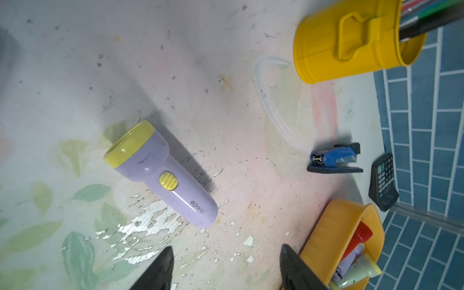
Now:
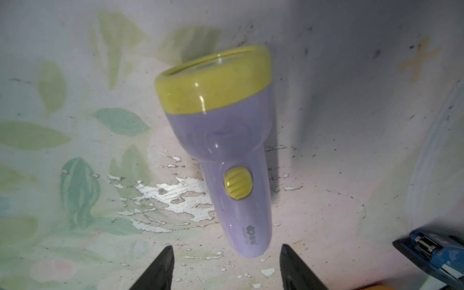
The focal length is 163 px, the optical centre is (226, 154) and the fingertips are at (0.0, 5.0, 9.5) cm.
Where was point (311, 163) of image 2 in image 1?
[217, 153]
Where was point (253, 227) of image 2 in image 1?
[194, 201]
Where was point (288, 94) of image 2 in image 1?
[177, 128]
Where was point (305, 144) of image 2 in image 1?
[205, 146]
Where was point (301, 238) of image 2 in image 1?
[250, 201]
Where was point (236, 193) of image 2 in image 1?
[170, 185]
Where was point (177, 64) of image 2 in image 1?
[111, 146]
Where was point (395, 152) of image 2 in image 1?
[255, 122]
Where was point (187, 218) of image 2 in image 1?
[164, 233]
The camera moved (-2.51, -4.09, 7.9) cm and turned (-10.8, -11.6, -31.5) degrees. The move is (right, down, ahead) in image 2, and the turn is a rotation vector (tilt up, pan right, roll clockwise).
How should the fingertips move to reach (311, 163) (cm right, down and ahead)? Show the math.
In image 1: (217, 153)
Lens distortion: small
With the camera's turn undone = (217, 153) rotated by (10.8, 11.6, 31.5) degrees = (259, 128)
Shift in x = 259 - 311 = -52 px
Pixels from centre = 259 - 226 = 33 px
Depth = (focal length × move right - pixels from centre × move ahead) / shift = (163 × (-2.51) - 33 × 7.9) / (-52) = (-409.13 - 260.7) / (-52) = -669.83 / (-52) = 12.9 cm
Right of the camera = (x - centre x) × depth / focal length = (311 - 226) × 12.9 / 163 = 6.7 cm
Down from the camera = (y - centre y) × depth / focal length = (163 - 154) × 12.9 / 163 = 0.7 cm
Offset = (right, down, depth) - fingertips = (6.7, 0.7, 12.9) - (0.0, 5.0, 9.5) = (6.7, -4.3, 3.4) cm
Between the fingers? no
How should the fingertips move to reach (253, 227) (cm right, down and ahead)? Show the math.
In image 1: (194, 201)
Lens distortion: small
With the camera's turn undone = (194, 201) rotated by (10.8, 11.6, 31.5) degrees = (216, 156)
Shift in y = 156 - 227 = -71 px
Pixels from centre = 156 - 154 = 2 px
Depth = (focal length × move down - pixels from centre × move ahead) / shift = (163 × (-4.09) - 2 × 7.9) / (-71) = (-666.67 - 15.8) / (-71) = -682.47 / (-71) = 9.6 cm
Right of the camera ≈ 1.6 cm
Down from the camera ≈ 4.0 cm
Offset = (right, down, depth) - fingertips = (1.6, 4.0, 9.6) - (0.0, 5.0, 9.5) = (1.6, -1.0, 0.1) cm
Between the fingers? maybe
